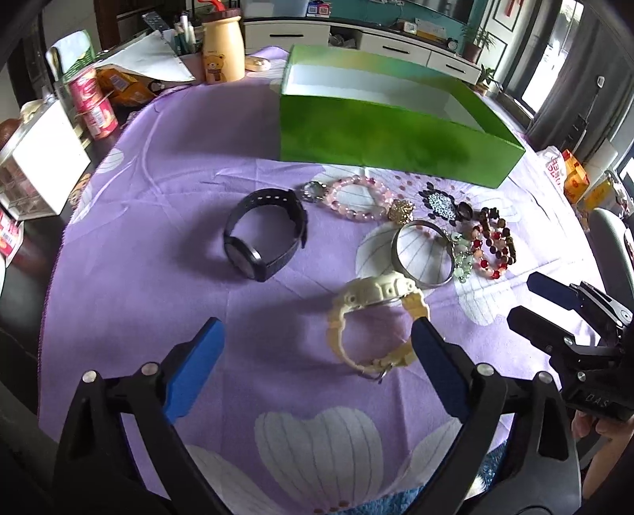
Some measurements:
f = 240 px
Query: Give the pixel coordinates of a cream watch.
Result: (374, 317)
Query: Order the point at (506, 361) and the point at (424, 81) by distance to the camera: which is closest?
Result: point at (506, 361)
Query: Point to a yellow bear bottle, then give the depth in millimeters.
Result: (221, 52), 266 millimeters
